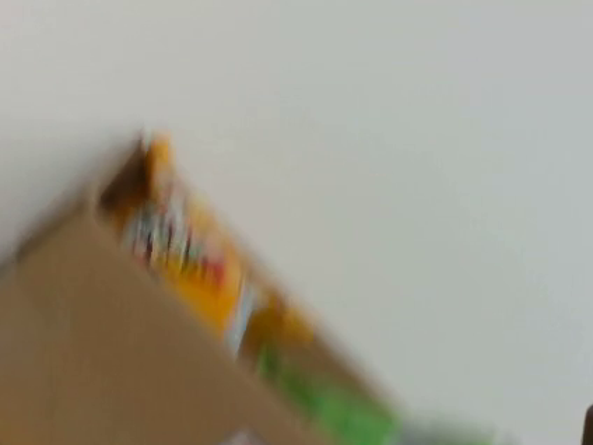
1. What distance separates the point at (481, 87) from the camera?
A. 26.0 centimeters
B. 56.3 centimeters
B.
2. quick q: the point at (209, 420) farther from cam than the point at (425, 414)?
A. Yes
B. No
B.
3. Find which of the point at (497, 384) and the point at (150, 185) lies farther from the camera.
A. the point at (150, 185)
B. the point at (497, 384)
B.
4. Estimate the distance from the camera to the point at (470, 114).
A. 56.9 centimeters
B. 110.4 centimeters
A.
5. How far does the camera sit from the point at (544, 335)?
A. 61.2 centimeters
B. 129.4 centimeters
A.
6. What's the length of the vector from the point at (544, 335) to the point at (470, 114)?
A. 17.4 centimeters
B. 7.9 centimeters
A.
